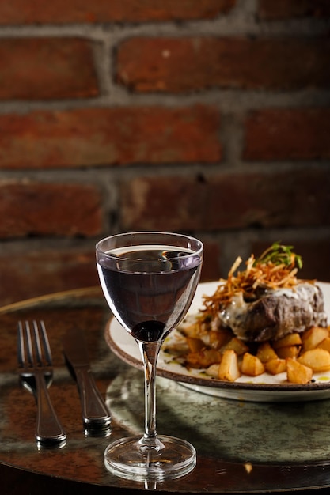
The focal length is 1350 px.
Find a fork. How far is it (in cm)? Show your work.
Location: (39, 379)
Endpoints: (27, 322), (51, 443)
Span in the image = sqrt((51 - 27)**2 + (443 - 322)**2) = 123 px
Actual span ~ 9.3 cm
Depth = focal length * actual span / span in the image = 1350 * 9.3 / 123 = 102.1 cm
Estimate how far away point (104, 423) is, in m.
0.911
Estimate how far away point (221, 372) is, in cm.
94.7
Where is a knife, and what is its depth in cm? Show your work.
Location: (85, 382)
Endpoints: (70, 329), (100, 428)
Span in the image = sqrt((100 - 70)**2 + (428 - 329)**2) = 103 px
Actual span ~ 7.5 cm
Depth = focal length * actual span / span in the image = 1350 * 7.5 / 103 = 98.3 cm
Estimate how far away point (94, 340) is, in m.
1.090
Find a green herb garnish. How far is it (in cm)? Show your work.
Location: (280, 256)
Endpoints: (257, 258), (301, 258)
Span in the image = 301 - 257 = 44 px
Actual span ~ 3.6 cm
Depth = focal length * actual span / span in the image = 1350 * 3.6 / 44 = 110.5 cm
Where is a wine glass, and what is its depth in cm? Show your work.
Location: (150, 317)
Endpoints: (148, 232), (150, 478)
Span in the image = sqrt((150 - 148)**2 + (478 - 232)**2) = 246 px
Actual span ~ 15.7 cm
Depth = focal length * actual span / span in the image = 1350 * 15.7 / 246 = 86.2 cm
